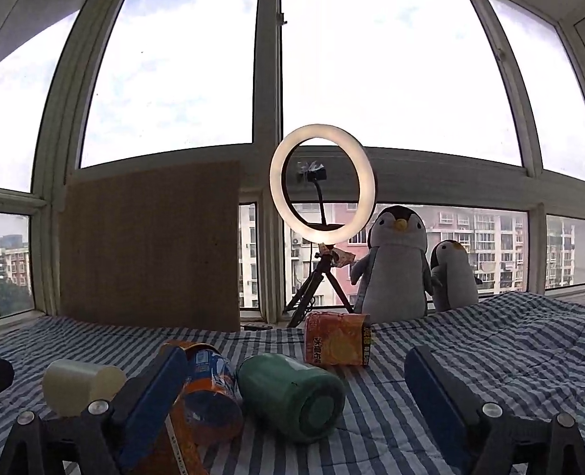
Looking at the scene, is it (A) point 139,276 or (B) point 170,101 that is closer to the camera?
(A) point 139,276

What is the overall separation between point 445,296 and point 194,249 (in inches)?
24.45

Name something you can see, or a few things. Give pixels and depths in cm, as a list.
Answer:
- snack bag (336, 340): 39.0 cm
- tripod (322, 203): 62.3 cm
- green bottle (293, 395): 22.5 cm
- wooden board (151, 246): 65.6 cm

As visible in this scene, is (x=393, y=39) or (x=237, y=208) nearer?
(x=237, y=208)

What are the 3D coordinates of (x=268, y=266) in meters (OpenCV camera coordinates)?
(-0.059, 0.071, 0.714)

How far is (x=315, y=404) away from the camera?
0.760 feet

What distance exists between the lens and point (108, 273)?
64.5cm

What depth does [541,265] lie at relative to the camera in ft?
2.369

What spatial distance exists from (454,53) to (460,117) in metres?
0.286

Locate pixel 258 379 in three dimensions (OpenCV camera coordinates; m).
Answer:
(-0.035, 0.143, 0.269)

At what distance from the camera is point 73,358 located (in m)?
0.387

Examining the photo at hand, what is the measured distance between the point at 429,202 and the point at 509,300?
1.114 feet

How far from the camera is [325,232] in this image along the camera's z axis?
24.12 inches

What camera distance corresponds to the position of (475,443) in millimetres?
50

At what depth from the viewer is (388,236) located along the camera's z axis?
658 millimetres

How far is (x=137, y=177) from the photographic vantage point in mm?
686

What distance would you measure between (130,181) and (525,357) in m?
0.938

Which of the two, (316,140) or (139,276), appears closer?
(316,140)
